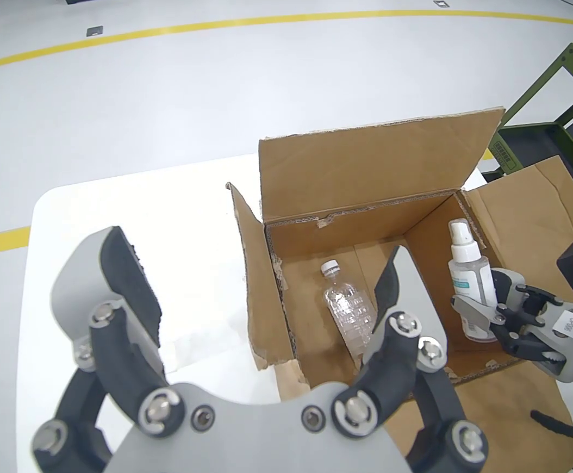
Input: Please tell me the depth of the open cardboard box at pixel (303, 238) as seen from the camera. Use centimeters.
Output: approximately 42.1 cm
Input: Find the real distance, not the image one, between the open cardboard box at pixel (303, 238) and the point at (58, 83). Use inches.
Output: approximately 78.6 in
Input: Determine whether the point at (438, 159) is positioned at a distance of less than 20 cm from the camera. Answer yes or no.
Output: no
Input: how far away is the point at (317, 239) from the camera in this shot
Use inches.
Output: approximately 17.2 in
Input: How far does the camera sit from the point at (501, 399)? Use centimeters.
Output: approximately 28.8 cm
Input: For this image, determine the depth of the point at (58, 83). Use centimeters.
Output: approximately 141.1 cm
